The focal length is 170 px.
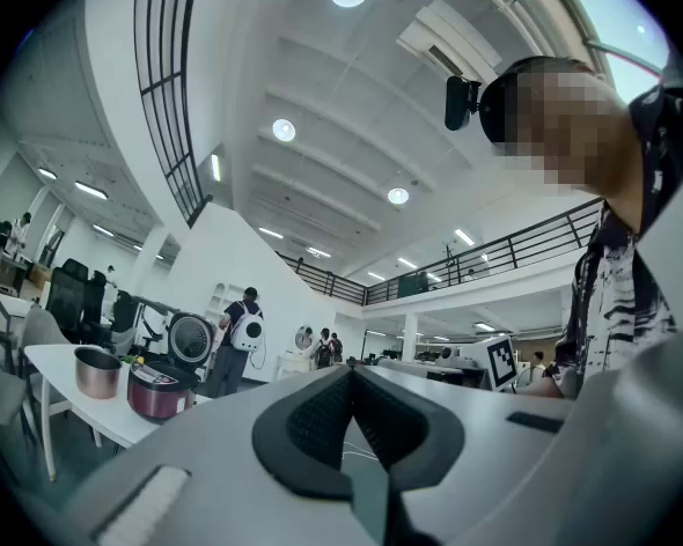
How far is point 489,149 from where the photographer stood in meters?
3.155

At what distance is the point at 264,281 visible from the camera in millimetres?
3771

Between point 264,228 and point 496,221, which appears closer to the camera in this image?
point 496,221

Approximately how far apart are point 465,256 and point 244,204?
26.730ft

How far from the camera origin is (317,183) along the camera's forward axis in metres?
5.994

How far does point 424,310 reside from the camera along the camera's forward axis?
3.995 m

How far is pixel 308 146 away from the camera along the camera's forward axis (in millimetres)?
4736

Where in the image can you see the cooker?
(159, 391)

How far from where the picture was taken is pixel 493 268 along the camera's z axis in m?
2.986

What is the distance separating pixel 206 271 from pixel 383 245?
6056 mm

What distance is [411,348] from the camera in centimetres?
397.0

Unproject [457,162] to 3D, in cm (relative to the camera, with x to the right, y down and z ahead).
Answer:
(324.9, -317.3, 394.5)

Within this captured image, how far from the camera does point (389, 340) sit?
9136 mm

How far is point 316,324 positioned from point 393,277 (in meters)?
6.292

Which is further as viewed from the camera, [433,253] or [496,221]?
[433,253]

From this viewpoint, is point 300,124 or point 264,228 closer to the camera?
point 300,124

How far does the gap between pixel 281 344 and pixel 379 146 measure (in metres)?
5.520

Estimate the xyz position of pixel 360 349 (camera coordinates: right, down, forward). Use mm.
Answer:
(834, 3413, 7310)
